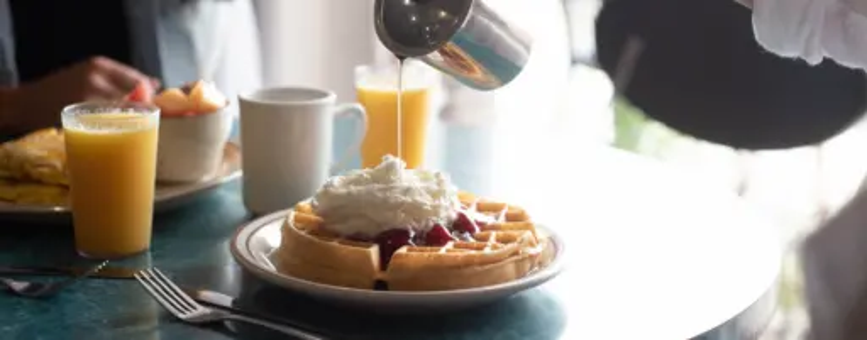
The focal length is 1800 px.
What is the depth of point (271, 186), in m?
1.53
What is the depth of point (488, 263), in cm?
129.0
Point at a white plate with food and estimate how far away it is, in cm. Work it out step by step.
Location: (400, 256)
Edge pixels: (234, 239), (563, 249)
Size in pixels = sqrt((563 - 234)**2 + (249 - 239)**2) = 329 px
Actual size ~ 24.1 cm
Depth = focal length * actual size / size in pixels = 1800 * 24.1 / 329 = 131.9 cm
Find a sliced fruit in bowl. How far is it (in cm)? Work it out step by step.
Location: (192, 131)
Edge pixels: (182, 181), (200, 80)
Size in pixels = sqrt((200 - 182)**2 + (181 - 80)**2) = 103 px
Actual size ~ 8.8 cm
Depth = focal length * actual size / size in pixels = 1800 * 8.8 / 103 = 153.8 cm
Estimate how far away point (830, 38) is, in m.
1.59
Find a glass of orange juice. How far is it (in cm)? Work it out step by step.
Location: (110, 176)
Edge pixels: (110, 104), (112, 257)
Size in pixels = sqrt((112 - 110)**2 + (257 - 104)**2) = 153 px
Actual size ~ 12.1 cm
Depth = focal length * actual size / size in pixels = 1800 * 12.1 / 153 = 142.4 cm
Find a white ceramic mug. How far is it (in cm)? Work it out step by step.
Location: (290, 144)
Edge pixels: (248, 208), (324, 90)
Size in pixels = sqrt((324 - 248)**2 + (208 - 90)**2) = 140 px
Actual size ~ 11.9 cm
Depth = focal length * actual size / size in pixels = 1800 * 11.9 / 140 = 153.0 cm
